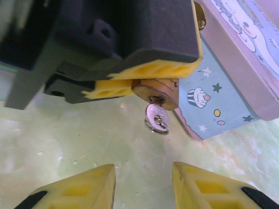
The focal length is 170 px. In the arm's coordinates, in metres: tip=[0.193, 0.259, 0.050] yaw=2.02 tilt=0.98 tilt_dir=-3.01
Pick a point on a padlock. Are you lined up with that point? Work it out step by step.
Padlock: pixel (159, 89)
Going straight down, the gripper lands at: (121, 177)
Error right in the image ≈ -0.002 m
Error up in the image ≈ 0.038 m
Image right, in the arm's axes = (cos(yaw), sin(yaw)) = (cos(2.02), sin(2.02)) = (-0.434, 0.901)
Image up, in the arm's axes = (-sin(yaw), cos(yaw)) = (-0.901, -0.434)
Move = error right × image right + error up × image up = -0.002 × (-0.434, 0.901) + 0.038 × (-0.901, -0.434) = (-0.033, -0.018) m
Target = tip + move = (0.193, 0.259) + (-0.033, -0.018) = (0.160, 0.241) m
Distance to move = √((-0.033)² + (-0.018)²) = 0.038 m
Lined up (within 0.02 m)? 0.038 ≥ 0.02, so no
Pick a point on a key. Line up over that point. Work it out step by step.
Key: pixel (156, 117)
Going straight down, the gripper lands at: (121, 177)
Error right in the image ≈ 0.000 m
Error up in the image ≈ 0.025 m
Image right, in the arm's axes = (cos(yaw), sin(yaw)) = (cos(2.02), sin(2.02)) = (-0.434, 0.901)
Image up, in the arm's axes = (-sin(yaw), cos(yaw)) = (-0.901, -0.434)
Move = error right × image right + error up × image up = 0.000 × (-0.434, 0.901) + 0.025 × (-0.901, -0.434) = (-0.023, -0.011) m
Target = tip + move = (0.193, 0.259) + (-0.023, -0.011) = (0.170, 0.248) m
Distance to move = √((-0.023)² + (-0.011)²) = 0.025 m
Lined up before moving (within 0.02 m)? 0.025 ≥ 0.02, so no
